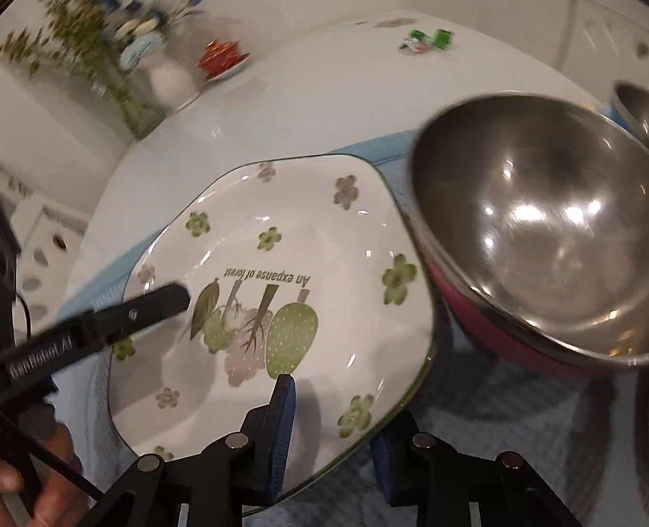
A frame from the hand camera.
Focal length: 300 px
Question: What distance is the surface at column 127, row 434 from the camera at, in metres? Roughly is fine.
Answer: 0.12 m

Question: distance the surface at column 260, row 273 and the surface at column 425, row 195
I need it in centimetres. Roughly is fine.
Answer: 11 cm

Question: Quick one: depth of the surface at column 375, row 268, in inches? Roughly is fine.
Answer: 5 in

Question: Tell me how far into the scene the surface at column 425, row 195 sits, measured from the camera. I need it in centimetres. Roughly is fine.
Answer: 11 cm

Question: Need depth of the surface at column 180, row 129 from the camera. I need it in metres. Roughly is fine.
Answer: 0.46 m

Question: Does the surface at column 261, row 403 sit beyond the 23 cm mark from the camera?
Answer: no

